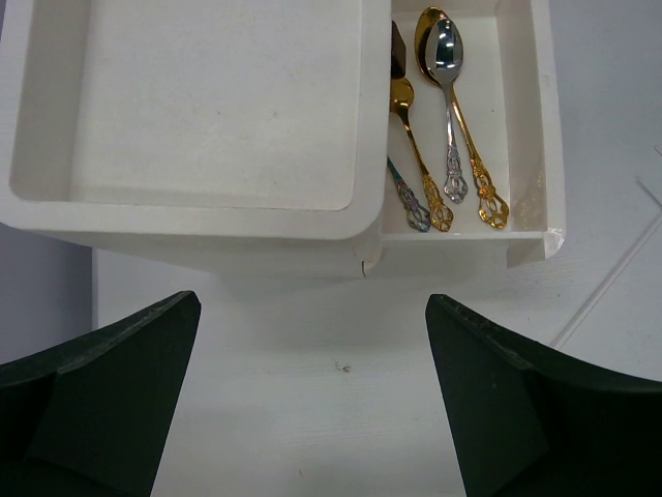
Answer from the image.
What's the depth to pixel (131, 153)?
22.0 cm
dist pixel (185, 438) to pixel (581, 167)?
52.0 cm
What is the depth value of pixel (497, 36)?
37.8 cm
From this vantage point, how far off is pixel (581, 167)?
43.2 cm
Which is at a greater distance from the camera, pixel (521, 17) or pixel (185, 438)?
Pixel (185, 438)
What's the distance from my viewpoint to pixel (629, 95)?
43.7 cm
